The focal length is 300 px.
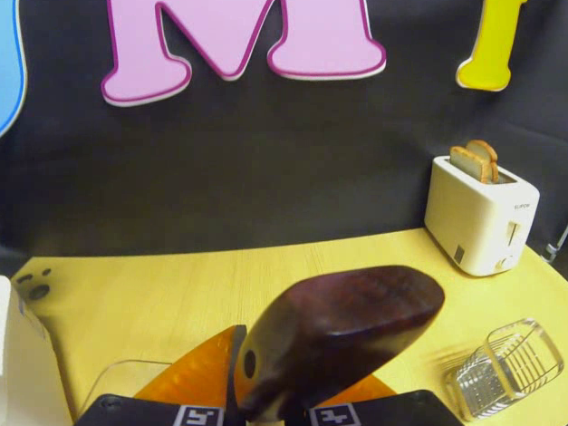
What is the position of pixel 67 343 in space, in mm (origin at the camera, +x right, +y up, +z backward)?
(-332, -240, -318)

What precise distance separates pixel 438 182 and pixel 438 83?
0.207 m

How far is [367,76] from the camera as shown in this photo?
343 mm

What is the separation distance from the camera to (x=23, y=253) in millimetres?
480

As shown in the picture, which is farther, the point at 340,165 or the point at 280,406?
the point at 340,165

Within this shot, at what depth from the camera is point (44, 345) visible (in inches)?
9.29

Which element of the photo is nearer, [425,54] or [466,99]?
[425,54]

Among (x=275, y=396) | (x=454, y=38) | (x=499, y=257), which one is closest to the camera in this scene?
(x=275, y=396)

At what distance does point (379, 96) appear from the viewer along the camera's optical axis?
368 mm

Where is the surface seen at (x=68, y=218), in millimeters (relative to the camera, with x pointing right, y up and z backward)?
(-393, -16, -426)

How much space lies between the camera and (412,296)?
0.058 m

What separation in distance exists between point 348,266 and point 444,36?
45.7cm

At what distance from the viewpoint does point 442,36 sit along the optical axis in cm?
30.8

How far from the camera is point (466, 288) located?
39.2 cm

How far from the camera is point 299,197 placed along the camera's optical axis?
46.6cm

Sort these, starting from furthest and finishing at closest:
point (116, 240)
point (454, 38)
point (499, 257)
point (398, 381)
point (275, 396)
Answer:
1. point (116, 240)
2. point (499, 257)
3. point (454, 38)
4. point (398, 381)
5. point (275, 396)

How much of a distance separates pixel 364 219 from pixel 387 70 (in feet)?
0.980

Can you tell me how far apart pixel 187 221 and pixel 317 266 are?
24.0 centimetres

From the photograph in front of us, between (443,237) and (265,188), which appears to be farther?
(443,237)

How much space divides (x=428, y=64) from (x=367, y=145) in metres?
0.180

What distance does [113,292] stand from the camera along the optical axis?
0.440 m

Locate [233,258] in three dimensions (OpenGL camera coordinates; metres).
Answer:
(-0.094, -0.098, -0.530)

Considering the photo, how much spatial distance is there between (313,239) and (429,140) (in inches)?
11.48
